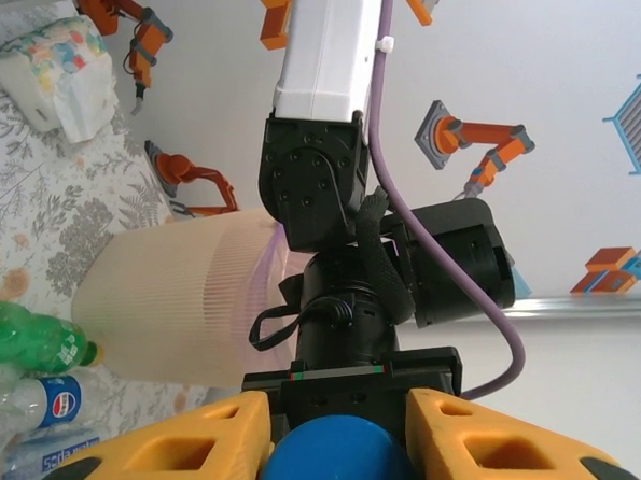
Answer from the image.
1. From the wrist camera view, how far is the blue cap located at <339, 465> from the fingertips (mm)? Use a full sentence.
The blue cap located at <339, 465> sits 18 millimetres from the gripper's fingertips.
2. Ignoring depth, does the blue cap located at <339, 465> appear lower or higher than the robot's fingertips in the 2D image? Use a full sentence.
The blue cap located at <339, 465> is lower in the 2D image.
